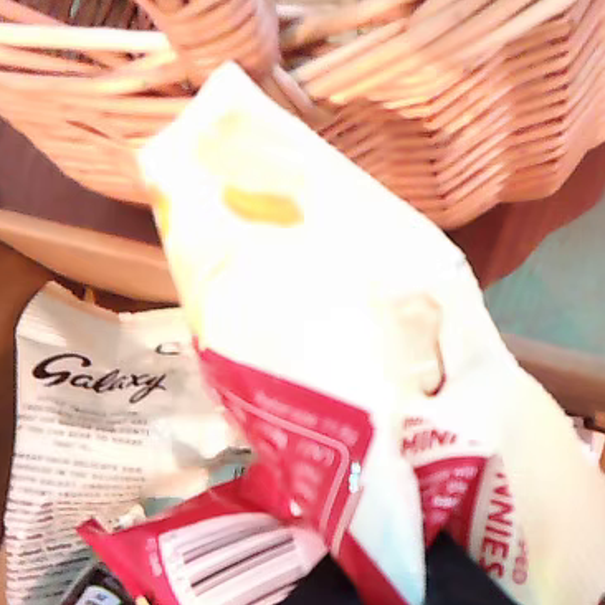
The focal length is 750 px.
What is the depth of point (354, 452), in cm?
9.9
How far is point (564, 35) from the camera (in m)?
0.150
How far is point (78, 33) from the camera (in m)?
0.146
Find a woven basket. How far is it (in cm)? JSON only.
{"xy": [465, 80], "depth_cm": 15.0}
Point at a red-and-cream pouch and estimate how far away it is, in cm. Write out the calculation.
Position in the image: (369, 381)
Opposite edges: (256, 453), (481, 302)
Size in the image = sqrt((481 - 256)^2 + (453 - 302)^2) = 271 px
Real size ≈ 4.0 cm
Distance = focal length * real size / size in the image = 750 * 4.0 / 271 = 11.1 cm
